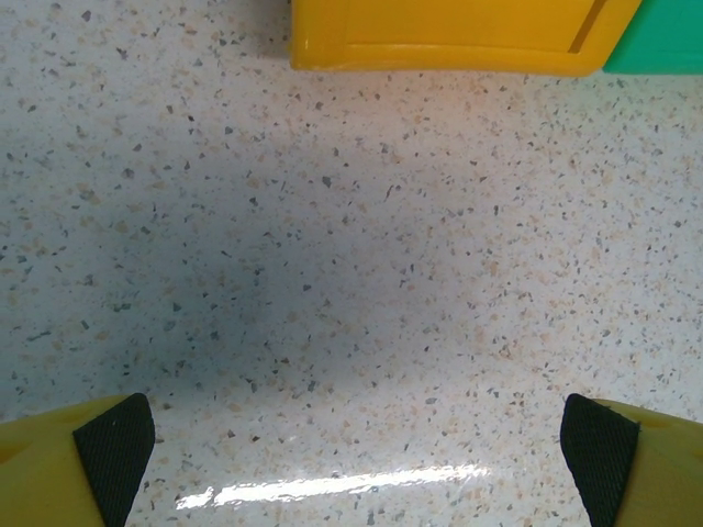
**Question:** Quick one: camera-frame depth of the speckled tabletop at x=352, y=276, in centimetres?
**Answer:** 15.9 cm.

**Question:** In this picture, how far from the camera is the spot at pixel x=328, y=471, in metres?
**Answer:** 0.152 m.

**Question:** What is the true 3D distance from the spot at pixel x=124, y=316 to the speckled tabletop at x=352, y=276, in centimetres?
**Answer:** 7.8 cm.

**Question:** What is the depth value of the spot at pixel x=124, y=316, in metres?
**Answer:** 0.137 m.

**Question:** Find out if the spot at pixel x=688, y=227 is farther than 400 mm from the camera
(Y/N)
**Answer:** N.

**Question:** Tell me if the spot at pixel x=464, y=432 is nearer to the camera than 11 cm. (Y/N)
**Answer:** N.

